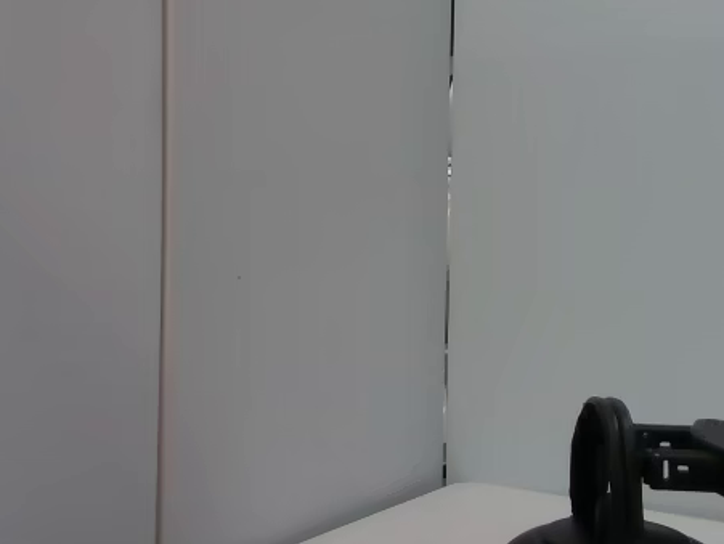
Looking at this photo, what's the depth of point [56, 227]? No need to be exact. Approximately 0.57m.
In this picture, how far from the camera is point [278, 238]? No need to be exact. Approximately 0.74m.
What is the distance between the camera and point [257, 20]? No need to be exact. Approximately 0.71m.
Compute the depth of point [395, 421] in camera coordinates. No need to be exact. Approximately 0.89m.
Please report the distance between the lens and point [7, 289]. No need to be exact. Approximately 0.55m.
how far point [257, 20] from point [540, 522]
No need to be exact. Approximately 0.47m.
